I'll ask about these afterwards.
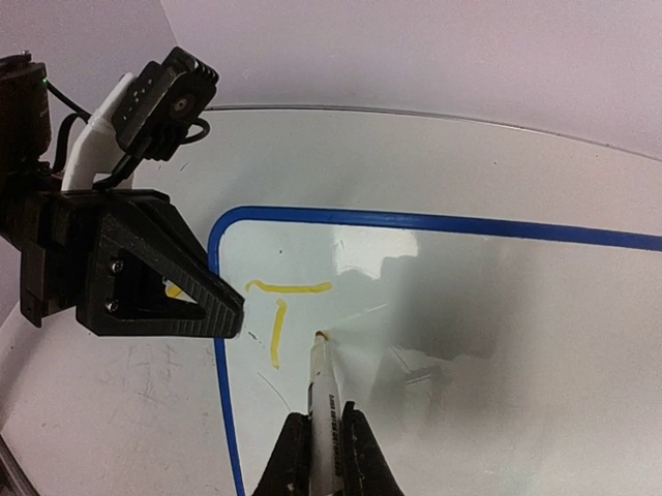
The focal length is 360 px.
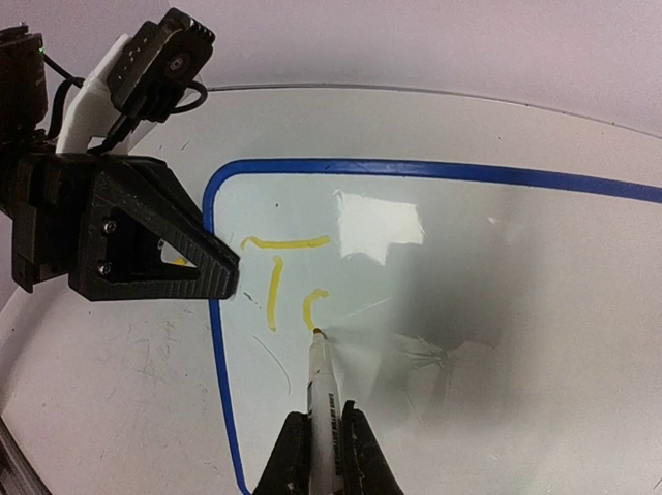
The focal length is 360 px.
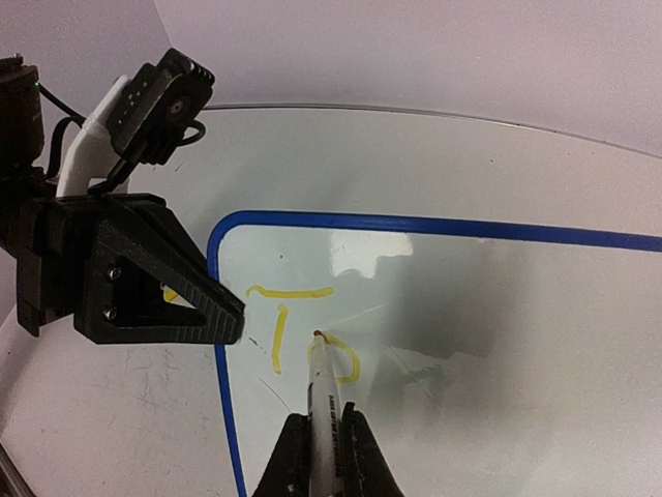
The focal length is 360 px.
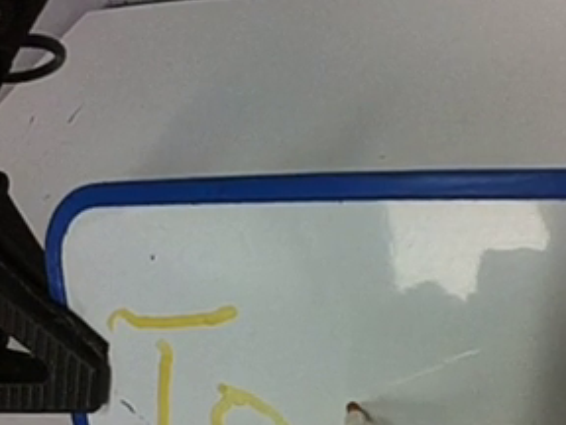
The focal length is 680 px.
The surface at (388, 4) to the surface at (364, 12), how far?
2.2 cm.
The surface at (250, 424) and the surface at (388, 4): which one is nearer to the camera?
The surface at (250, 424).
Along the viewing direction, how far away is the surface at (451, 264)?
12.8 cm.
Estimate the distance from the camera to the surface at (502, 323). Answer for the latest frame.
12.6 cm.
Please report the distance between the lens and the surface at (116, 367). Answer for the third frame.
33.6 cm.
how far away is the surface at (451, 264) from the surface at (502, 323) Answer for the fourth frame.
1.5 cm.
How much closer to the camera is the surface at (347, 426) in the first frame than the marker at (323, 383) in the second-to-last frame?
2.6 cm.
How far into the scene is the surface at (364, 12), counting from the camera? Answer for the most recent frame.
57.0 cm.
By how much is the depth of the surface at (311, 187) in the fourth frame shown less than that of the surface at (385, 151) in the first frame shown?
34.7 cm.
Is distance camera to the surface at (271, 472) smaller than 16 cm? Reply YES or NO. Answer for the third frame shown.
YES.
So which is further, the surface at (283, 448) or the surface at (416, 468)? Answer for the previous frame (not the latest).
The surface at (416, 468).
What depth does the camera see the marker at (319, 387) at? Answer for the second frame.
10.6 cm.
